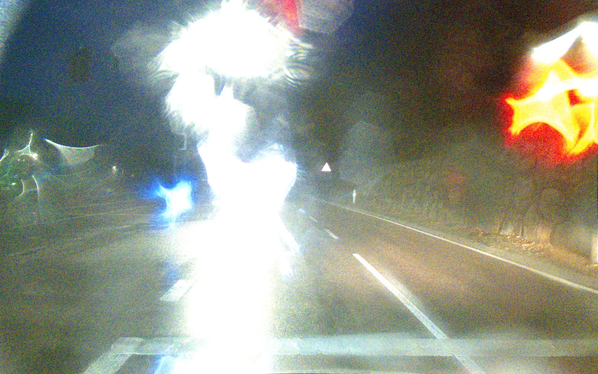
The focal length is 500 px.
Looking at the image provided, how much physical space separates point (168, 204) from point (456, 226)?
11075 millimetres

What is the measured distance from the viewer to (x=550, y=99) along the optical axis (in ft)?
62.3

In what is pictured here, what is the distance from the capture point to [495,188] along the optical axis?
47.0ft

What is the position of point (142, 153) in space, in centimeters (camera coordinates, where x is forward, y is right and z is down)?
(1972, -632, -114)

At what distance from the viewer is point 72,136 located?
133 ft

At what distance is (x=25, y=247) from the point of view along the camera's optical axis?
1175 centimetres

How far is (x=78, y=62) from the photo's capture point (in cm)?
2013

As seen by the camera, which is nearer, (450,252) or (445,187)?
(450,252)

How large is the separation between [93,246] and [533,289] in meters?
9.56

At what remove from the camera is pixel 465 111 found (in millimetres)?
26659

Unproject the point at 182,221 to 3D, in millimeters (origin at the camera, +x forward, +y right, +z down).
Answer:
(20112, -4846, 1440)

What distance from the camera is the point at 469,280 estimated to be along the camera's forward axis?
8.08 metres

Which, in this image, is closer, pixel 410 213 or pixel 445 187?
pixel 445 187

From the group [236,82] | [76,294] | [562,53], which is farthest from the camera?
[236,82]

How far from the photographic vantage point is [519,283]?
7998 millimetres

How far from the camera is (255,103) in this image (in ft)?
92.4

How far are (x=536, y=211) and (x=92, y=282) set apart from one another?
32.1 ft

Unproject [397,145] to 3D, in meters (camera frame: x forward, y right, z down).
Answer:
(38.71, 7.21, -2.85)

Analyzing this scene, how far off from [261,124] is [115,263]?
63.0 ft

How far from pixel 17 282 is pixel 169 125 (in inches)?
509

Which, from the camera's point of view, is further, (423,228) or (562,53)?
(423,228)

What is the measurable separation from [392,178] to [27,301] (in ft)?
70.3

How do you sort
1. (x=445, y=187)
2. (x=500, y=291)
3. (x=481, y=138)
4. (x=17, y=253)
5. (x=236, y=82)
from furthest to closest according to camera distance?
(x=236, y=82)
(x=481, y=138)
(x=445, y=187)
(x=17, y=253)
(x=500, y=291)
